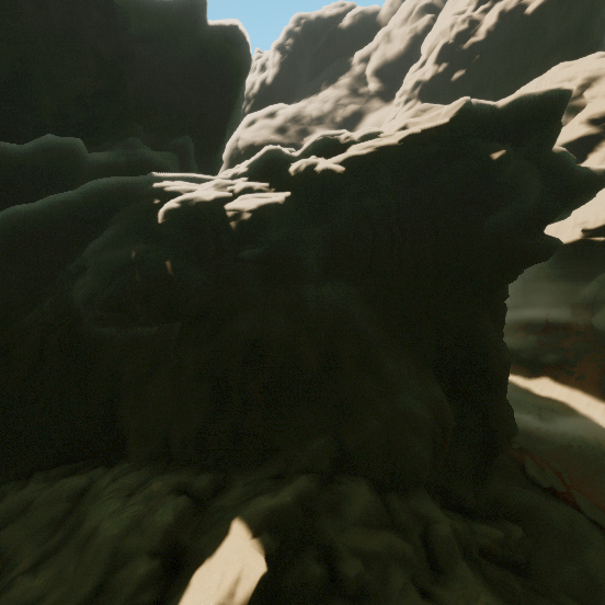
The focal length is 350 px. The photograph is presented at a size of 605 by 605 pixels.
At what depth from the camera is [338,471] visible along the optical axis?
10130 mm

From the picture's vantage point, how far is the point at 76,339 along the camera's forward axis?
41.1 ft

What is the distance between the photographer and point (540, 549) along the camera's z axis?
1331 centimetres

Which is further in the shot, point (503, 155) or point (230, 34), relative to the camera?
point (230, 34)

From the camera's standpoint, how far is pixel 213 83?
38.5 metres

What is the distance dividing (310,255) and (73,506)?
36.4ft

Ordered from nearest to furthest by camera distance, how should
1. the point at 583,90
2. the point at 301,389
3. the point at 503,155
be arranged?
1. the point at 301,389
2. the point at 503,155
3. the point at 583,90

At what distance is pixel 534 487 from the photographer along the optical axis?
15.8 metres

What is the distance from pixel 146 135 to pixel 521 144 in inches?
1214

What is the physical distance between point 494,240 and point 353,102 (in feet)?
237

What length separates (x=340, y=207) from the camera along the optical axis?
1425 cm

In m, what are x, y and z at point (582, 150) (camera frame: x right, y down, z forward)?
(24.90, -13.55, 30.46)

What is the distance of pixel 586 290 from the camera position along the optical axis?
29187mm

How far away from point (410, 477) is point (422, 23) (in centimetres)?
8002

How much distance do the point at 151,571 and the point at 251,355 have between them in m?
5.46

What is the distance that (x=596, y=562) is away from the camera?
528 inches

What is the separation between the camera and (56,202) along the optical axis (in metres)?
13.1

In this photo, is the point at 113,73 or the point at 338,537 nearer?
the point at 338,537

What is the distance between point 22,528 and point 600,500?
22.1 m

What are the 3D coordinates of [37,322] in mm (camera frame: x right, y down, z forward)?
(-9147, 670, 12225)

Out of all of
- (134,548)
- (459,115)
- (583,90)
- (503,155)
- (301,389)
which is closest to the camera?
(134,548)

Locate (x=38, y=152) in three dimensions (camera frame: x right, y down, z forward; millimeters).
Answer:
(-13946, -7957, 18329)
